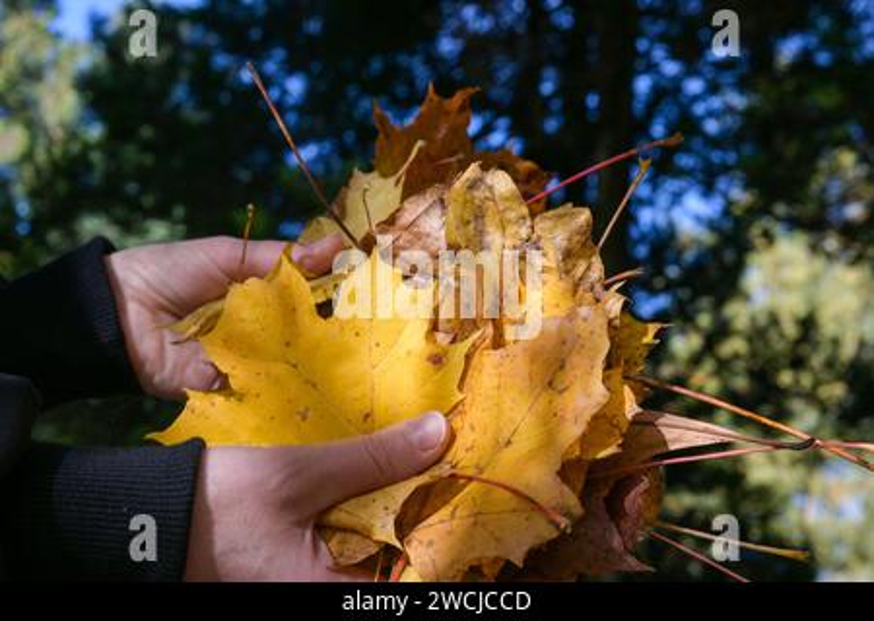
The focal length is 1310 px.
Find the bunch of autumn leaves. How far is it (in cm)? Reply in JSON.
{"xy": [476, 373], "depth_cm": 56.9}
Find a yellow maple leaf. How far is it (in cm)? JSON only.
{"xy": [315, 367], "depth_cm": 59.0}
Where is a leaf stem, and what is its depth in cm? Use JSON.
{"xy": [298, 154], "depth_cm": 61.3}
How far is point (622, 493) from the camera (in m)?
0.573
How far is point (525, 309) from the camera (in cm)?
57.5
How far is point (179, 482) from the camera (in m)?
0.579
